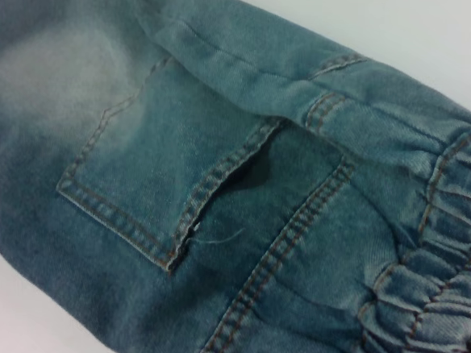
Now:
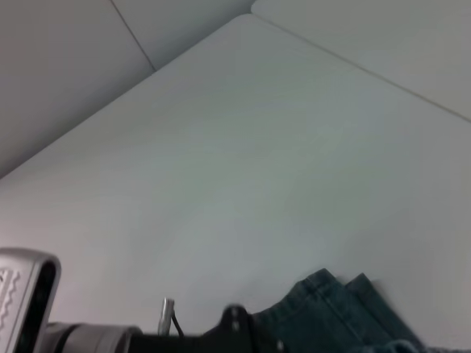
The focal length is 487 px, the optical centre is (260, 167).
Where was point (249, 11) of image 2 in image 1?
out of view
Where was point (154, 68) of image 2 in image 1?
out of view
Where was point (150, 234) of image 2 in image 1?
out of view
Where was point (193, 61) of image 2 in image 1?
out of view
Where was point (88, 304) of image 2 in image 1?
out of view
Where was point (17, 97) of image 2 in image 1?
out of view
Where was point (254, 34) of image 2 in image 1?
out of view
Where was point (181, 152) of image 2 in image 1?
out of view
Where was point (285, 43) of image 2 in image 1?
out of view
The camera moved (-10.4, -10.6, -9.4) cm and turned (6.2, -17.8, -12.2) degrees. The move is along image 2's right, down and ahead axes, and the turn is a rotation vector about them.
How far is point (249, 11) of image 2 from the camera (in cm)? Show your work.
Same point in image 1: out of view, so can't triangulate
Depth by eye ≈ 92.2 cm
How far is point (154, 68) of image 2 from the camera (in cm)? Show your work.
Same point in image 1: out of view, so can't triangulate
Depth by eye ≈ 88.0 cm
